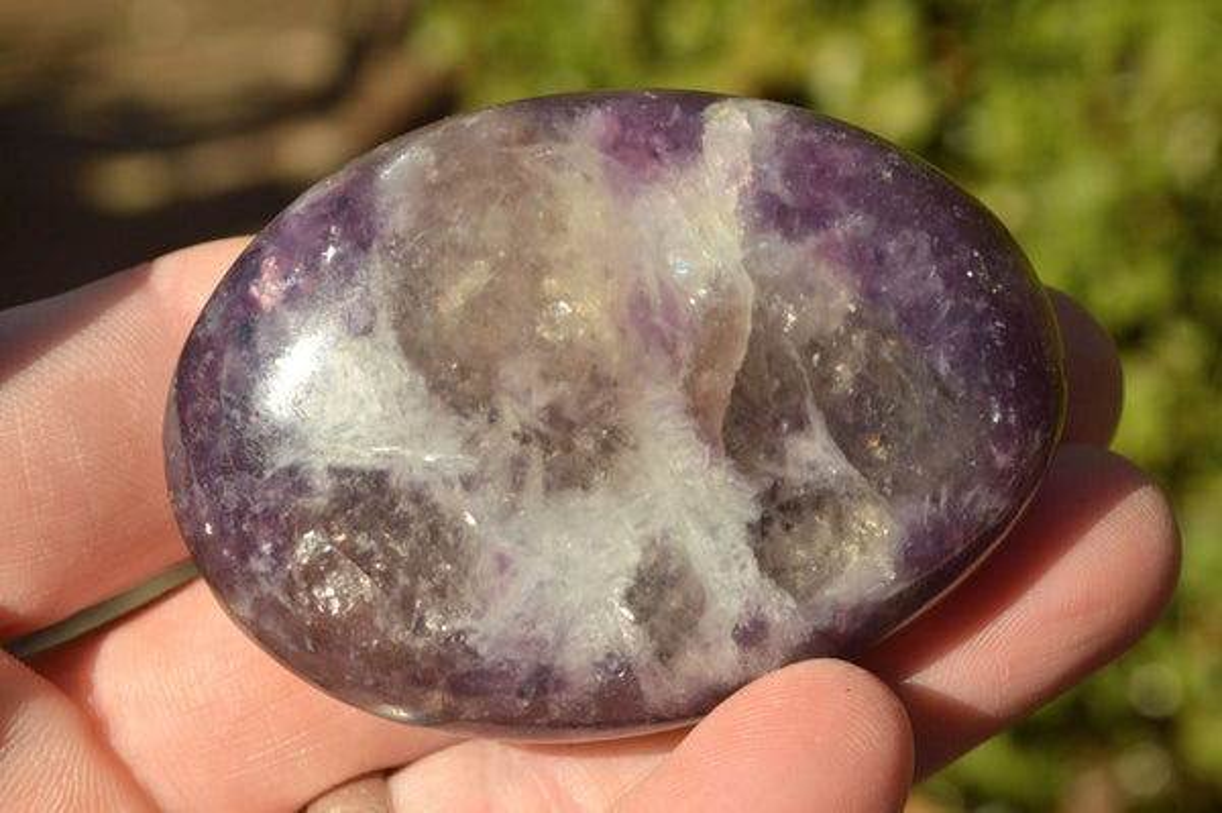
Prompt: How wide is the polished lepidolite stone at (605, 410) where the fingers would close on it? Roughly is fine.
Response: 46 mm

Prompt: What's the biggest dimension of the polished lepidolite stone at (605, 410)? Roughly is fine.
Response: 65 mm

Prompt: distance camera the polished lepidolite stone at (605, 410)
Roughly is fine.
Response: 161 mm

